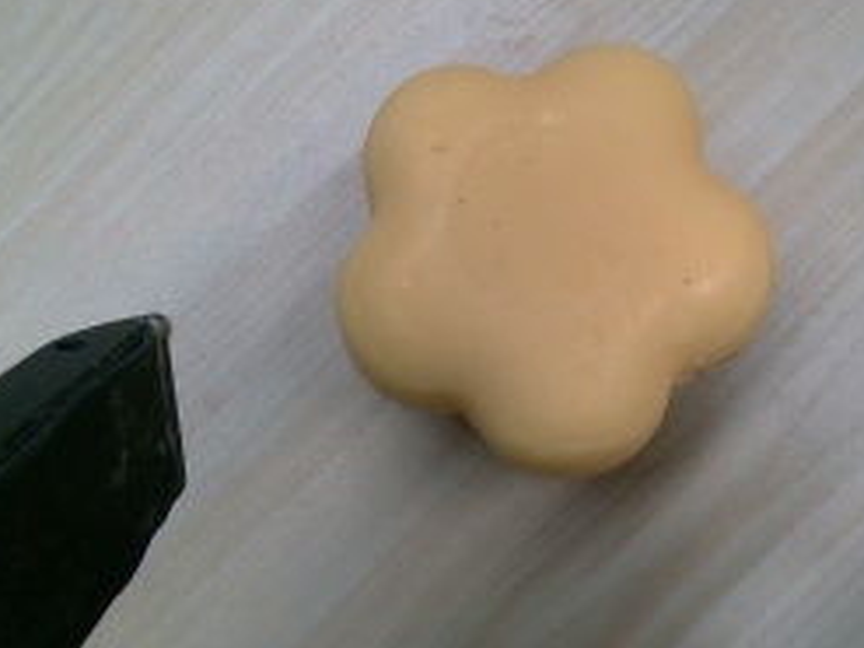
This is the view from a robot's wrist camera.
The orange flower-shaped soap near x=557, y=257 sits 103 millimetres from the camera.
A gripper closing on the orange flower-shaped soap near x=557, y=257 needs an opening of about 62 millimetres.
